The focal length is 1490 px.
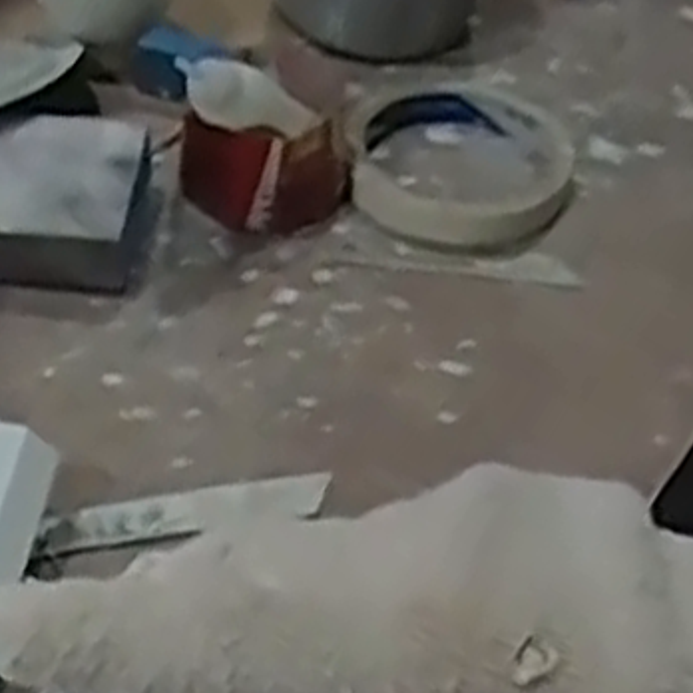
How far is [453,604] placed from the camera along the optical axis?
0.891 ft

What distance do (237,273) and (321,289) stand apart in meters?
0.035

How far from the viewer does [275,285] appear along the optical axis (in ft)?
1.880

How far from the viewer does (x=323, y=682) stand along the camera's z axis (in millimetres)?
262

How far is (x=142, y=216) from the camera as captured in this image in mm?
580

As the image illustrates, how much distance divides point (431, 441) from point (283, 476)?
5.6 centimetres

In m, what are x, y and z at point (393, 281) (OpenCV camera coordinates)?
(0.018, -0.025, 0.581)

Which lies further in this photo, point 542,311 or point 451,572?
point 542,311

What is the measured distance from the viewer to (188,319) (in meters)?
0.550

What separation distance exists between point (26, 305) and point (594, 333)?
0.217m

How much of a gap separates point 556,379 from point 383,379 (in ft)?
0.222

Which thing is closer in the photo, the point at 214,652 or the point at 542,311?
the point at 214,652

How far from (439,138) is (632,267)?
0.104m

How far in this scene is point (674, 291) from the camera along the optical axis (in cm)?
60.6

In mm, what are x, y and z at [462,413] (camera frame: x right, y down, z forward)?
(41, 24, 529)

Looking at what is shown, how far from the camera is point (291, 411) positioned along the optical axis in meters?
0.525

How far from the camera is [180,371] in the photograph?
53.2 centimetres

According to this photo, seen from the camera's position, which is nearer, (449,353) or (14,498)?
(14,498)

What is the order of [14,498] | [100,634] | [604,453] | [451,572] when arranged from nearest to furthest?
[100,634] < [451,572] < [14,498] < [604,453]

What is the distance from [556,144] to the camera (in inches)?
25.65

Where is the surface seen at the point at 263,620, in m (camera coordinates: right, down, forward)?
(-0.015, 0.049, 0.263)

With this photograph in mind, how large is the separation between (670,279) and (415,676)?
378mm

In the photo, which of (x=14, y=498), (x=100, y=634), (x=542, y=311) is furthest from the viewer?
(x=542, y=311)
